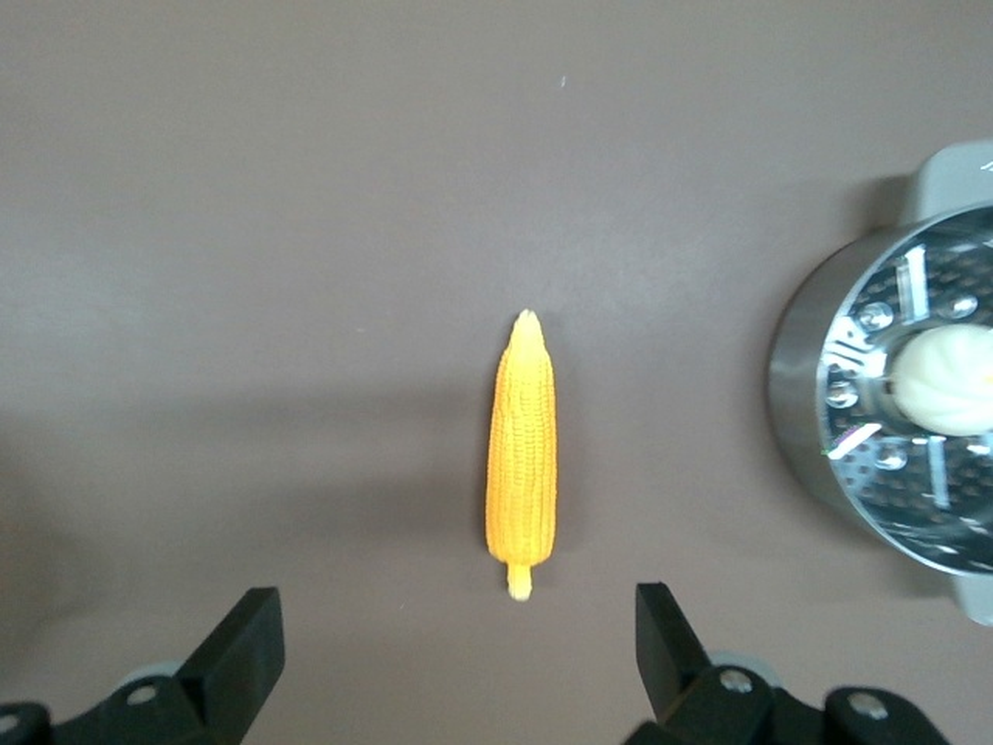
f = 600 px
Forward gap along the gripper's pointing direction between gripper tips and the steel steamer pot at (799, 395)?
232 mm

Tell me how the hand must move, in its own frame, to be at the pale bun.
Right 314 mm, up 27 mm, forward 238 mm

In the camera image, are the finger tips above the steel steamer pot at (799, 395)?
No

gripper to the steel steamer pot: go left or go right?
Right

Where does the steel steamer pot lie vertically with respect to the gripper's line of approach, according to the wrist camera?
Up 20 mm

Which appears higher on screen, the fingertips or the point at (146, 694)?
The fingertips

